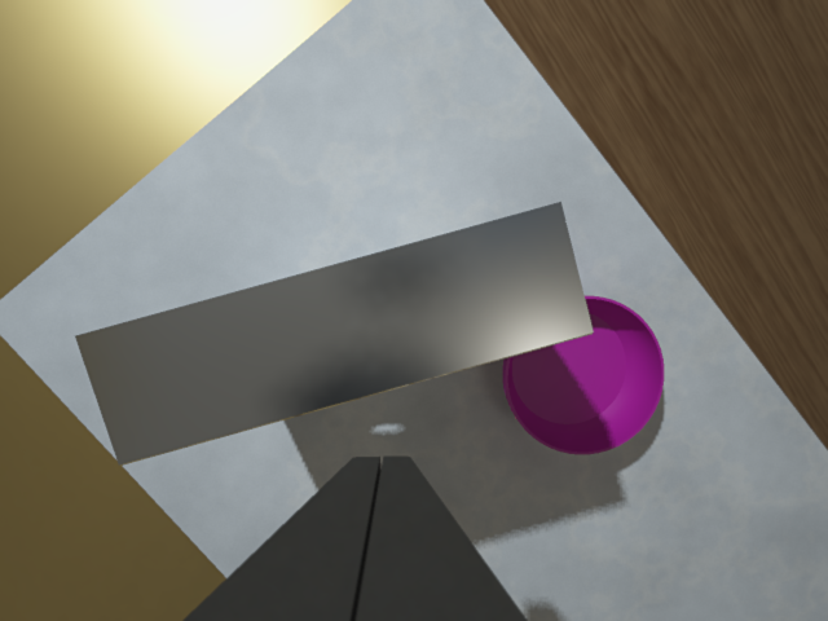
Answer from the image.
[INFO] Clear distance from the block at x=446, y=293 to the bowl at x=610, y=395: 0.5 inches
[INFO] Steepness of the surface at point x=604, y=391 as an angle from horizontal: 0°
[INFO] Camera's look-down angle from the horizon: 85°
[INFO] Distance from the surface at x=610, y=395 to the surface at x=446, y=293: 7.6 inches
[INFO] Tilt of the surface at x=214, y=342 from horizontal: 0°
